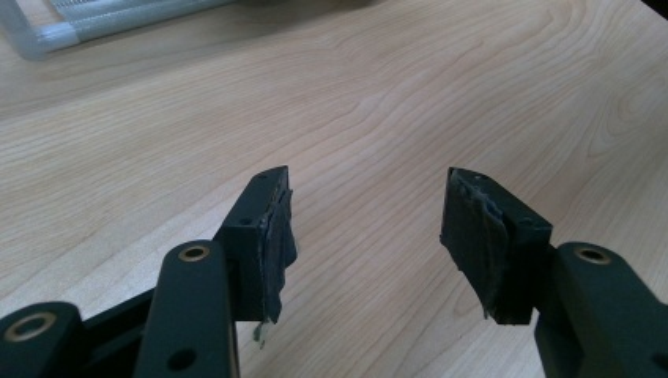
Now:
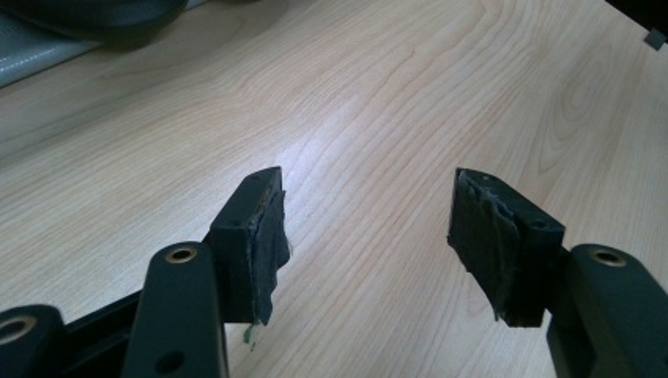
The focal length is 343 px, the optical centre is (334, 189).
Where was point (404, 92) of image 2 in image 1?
[471, 72]
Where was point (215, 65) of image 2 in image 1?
[319, 26]
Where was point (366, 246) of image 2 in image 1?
[428, 178]
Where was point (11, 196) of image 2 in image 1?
[174, 89]
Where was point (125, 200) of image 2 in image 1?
[248, 108]
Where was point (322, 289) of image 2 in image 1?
[390, 200]
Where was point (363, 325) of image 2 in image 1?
[420, 233]
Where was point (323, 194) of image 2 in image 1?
[397, 134]
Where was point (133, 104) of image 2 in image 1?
[257, 44]
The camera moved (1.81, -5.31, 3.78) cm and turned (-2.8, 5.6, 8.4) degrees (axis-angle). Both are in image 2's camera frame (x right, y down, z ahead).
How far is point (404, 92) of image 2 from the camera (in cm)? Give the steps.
Match in image 1: (471, 72)
Lens distortion: small
With the camera's turn undone = (471, 72) rotated by (2.8, -5.6, -8.4) degrees = (417, 41)
Shift in y = 41 - 92 = -51 px
Pixels from centre = 41 - 189 = -148 px
Depth = (focal length · move down - pixels from centre · move ahead) / shift = (343 · (-5.31) - (-148) · 3.78) / (-51) = (-1821.33 - (-559.44)) / (-51) = -1261.89 / (-51) = 24.7 cm
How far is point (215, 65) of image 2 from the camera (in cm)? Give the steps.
Match in image 1: (319, 26)
Lens distortion: small
With the camera's turn undone = (319, 26) rotated by (2.8, -5.6, -8.4) degrees = (259, 9)
Shift in y = 9 - 65 = -56 px
Pixels from centre = 9 - 189 = -180 px
Depth = (focal length · move down - pixels from centre · move ahead) / shift = (343 · (-5.31) - (-180) · 3.78) / (-56) = (-1821.33 - (-680.4)) / (-56) = -1140.93 / (-56) = 20.4 cm
